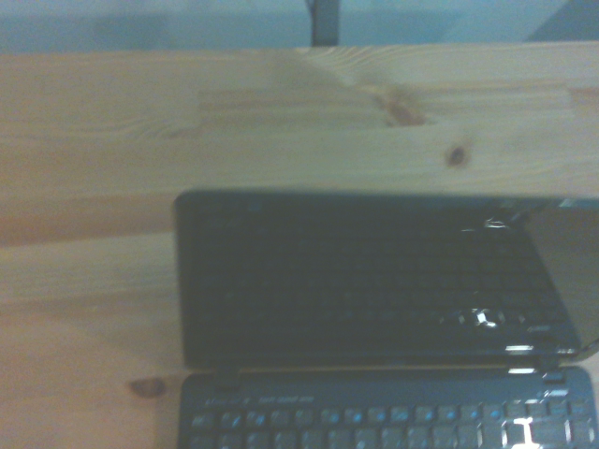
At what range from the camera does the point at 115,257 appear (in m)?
0.43

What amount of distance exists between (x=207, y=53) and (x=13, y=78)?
160 millimetres

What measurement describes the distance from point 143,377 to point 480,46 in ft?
1.39

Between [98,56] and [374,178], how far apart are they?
257mm

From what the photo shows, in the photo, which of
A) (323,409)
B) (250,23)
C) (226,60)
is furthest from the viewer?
(250,23)

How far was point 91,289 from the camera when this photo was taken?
41.5 centimetres

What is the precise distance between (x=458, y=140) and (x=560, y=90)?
0.12 meters

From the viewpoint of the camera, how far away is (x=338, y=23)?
22.70 inches

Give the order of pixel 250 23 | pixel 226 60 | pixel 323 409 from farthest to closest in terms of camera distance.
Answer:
pixel 250 23 > pixel 226 60 > pixel 323 409

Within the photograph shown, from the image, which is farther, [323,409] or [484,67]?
[484,67]

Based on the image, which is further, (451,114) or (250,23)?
(250,23)

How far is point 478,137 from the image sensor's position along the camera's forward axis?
0.51 meters

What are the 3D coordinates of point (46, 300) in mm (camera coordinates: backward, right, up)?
(-408, -179, -50)

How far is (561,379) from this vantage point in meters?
0.40

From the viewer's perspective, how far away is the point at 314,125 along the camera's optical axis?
49.1cm

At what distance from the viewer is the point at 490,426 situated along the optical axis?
381mm

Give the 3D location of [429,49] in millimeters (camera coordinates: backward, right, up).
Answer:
(-537, 124, 172)

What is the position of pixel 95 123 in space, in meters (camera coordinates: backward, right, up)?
(-0.465, -0.164, 0.089)

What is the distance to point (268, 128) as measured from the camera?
0.48 metres

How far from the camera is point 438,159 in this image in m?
0.49

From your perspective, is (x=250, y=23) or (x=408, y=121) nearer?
(x=408, y=121)

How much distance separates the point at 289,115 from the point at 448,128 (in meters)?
0.14

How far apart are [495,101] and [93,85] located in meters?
0.36
